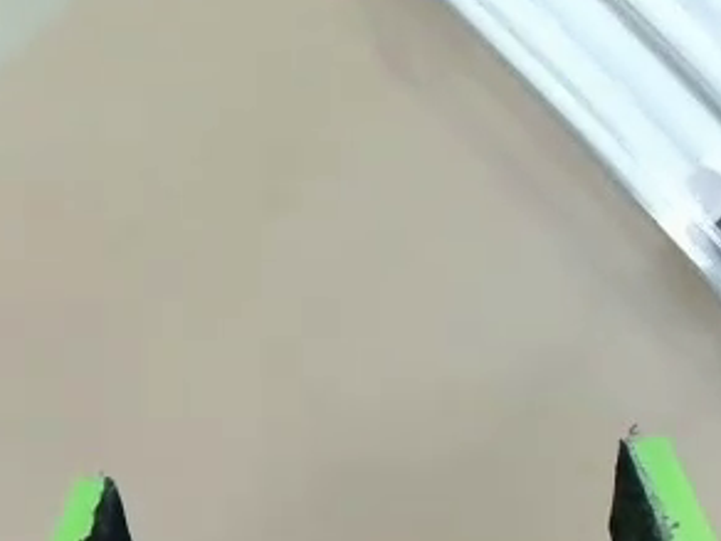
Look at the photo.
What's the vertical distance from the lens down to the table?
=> The camera is 0.487 m above the table.
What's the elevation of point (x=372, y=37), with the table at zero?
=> Relative to the table, the height of point (x=372, y=37) is 0.000 m.
